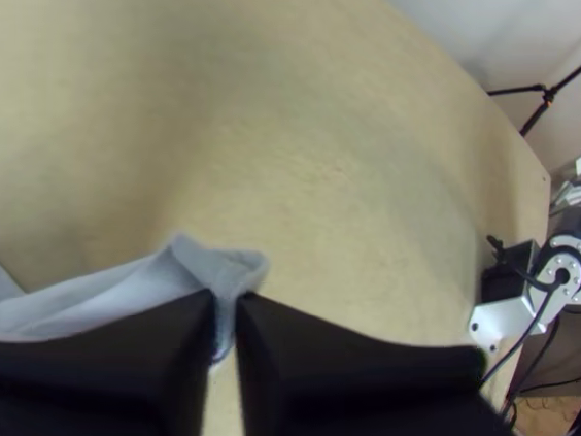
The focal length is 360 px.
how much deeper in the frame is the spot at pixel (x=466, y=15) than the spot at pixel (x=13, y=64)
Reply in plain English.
The spot at pixel (x=466, y=15) is farther from the camera than the spot at pixel (x=13, y=64) by 103.6 cm.
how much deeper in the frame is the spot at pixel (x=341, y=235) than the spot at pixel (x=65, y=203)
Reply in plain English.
The spot at pixel (x=341, y=235) is farther from the camera than the spot at pixel (x=65, y=203) by 7.2 cm.
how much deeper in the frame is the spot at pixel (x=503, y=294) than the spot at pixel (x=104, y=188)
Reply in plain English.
The spot at pixel (x=503, y=294) is farther from the camera than the spot at pixel (x=104, y=188) by 7.3 cm.
